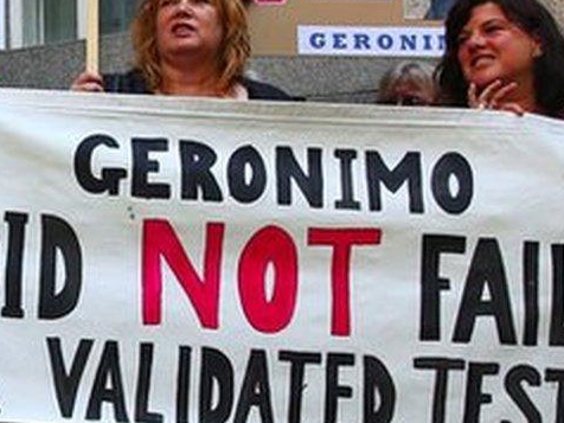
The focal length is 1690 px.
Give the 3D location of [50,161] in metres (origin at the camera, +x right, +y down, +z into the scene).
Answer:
(-0.56, -0.12, 4.08)

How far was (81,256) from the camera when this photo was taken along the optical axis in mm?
4052

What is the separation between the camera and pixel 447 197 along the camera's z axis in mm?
4147

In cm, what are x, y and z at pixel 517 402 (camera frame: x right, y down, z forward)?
(56, 46, 407)

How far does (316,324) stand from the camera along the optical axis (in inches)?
160

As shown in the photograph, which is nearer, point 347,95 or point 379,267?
point 379,267

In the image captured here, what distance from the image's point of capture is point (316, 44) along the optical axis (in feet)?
18.4

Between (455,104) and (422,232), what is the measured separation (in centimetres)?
44

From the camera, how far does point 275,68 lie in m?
6.97

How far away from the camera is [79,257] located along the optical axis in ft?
13.3

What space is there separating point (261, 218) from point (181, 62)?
51 cm

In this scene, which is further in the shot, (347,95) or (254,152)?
(347,95)

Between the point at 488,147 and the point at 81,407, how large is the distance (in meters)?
1.17

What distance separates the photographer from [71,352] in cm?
399

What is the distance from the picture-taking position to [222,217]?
4.10m

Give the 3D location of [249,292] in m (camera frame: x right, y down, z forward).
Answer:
(-0.08, 0.19, 4.08)

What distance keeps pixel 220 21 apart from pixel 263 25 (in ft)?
4.29

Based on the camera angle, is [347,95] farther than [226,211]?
Yes

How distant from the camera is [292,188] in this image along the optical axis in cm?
414

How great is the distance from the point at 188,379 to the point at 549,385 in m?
0.87

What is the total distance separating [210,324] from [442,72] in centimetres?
94
